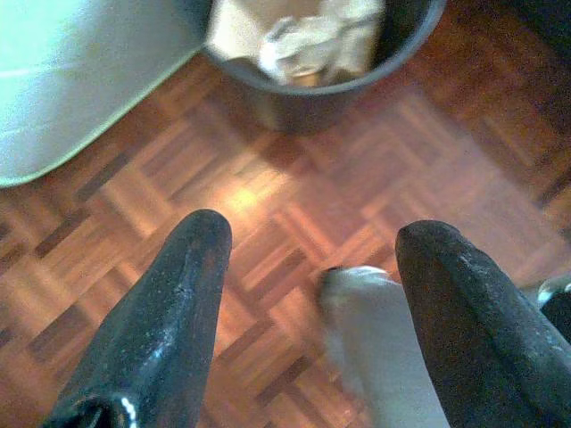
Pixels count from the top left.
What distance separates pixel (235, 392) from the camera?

628 mm

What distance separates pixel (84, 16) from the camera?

413 mm

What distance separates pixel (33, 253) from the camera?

629 mm

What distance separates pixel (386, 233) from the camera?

636 mm

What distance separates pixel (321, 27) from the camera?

457 mm

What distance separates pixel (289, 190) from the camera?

637 mm

